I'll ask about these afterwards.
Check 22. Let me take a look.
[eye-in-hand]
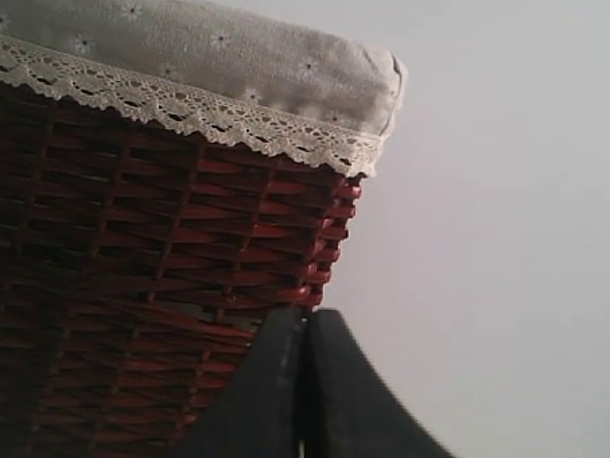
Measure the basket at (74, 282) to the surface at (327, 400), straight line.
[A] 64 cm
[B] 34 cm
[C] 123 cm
B
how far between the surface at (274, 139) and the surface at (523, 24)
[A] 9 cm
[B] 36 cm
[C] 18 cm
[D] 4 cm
B
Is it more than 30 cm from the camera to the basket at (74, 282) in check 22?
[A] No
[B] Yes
B
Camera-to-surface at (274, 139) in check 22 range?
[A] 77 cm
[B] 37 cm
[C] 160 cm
B
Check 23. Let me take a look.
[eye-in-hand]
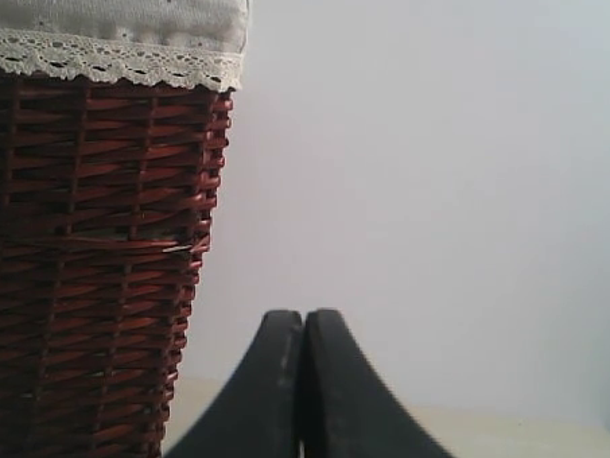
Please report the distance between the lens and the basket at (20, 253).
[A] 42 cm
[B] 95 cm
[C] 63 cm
A
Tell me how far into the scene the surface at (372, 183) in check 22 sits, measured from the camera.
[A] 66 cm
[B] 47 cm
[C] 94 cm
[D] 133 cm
A
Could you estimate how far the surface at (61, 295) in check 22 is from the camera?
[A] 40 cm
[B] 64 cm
A
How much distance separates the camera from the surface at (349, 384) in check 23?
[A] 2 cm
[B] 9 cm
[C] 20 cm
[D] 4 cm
B
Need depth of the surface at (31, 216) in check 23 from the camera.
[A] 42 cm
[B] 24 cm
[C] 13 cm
A
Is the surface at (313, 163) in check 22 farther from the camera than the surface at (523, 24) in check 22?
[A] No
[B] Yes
A
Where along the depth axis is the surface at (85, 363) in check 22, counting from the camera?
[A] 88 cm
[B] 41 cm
B
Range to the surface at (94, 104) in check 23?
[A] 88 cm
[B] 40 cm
B
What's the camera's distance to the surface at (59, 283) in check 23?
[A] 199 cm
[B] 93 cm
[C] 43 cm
C
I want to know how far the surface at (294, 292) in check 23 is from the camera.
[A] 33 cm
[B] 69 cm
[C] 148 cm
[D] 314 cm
B
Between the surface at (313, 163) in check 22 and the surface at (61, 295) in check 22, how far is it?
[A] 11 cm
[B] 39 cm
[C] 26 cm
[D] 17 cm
D
